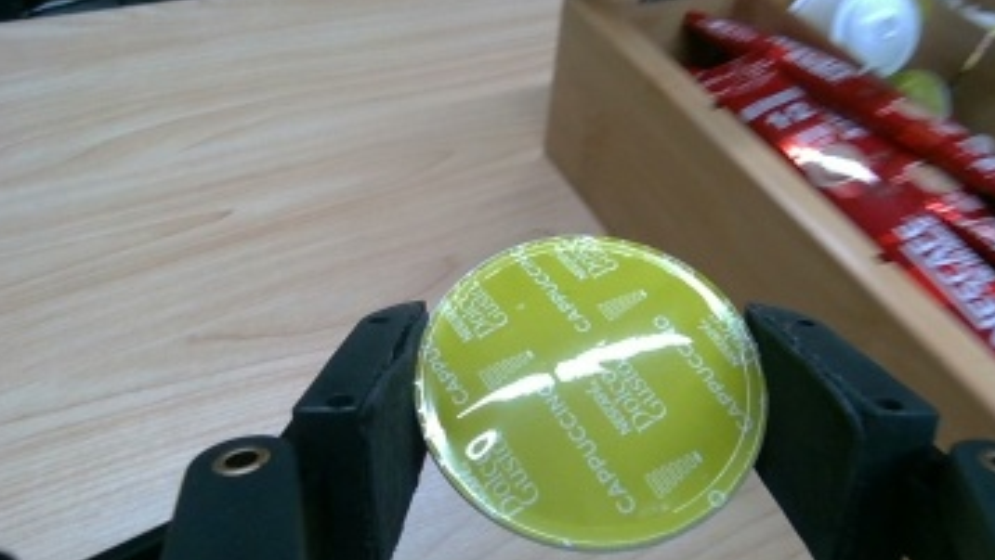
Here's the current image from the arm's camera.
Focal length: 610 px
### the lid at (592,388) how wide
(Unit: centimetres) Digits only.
4.6

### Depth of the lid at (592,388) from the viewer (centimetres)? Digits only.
7.8

